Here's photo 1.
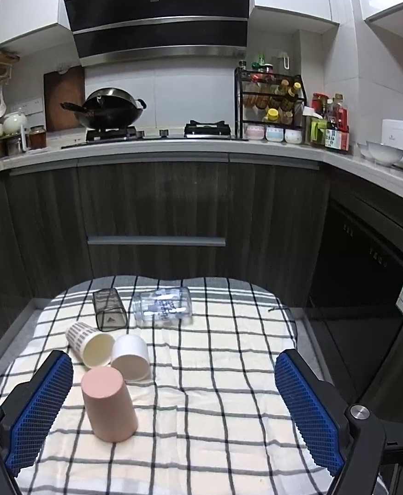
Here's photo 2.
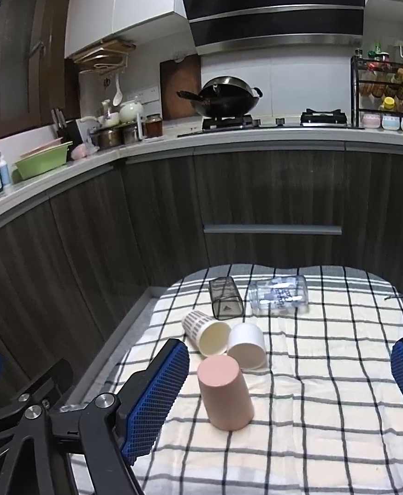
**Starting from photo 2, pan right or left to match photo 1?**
Right

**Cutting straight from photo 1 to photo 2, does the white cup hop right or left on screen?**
Right

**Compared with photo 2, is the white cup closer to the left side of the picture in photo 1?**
Yes

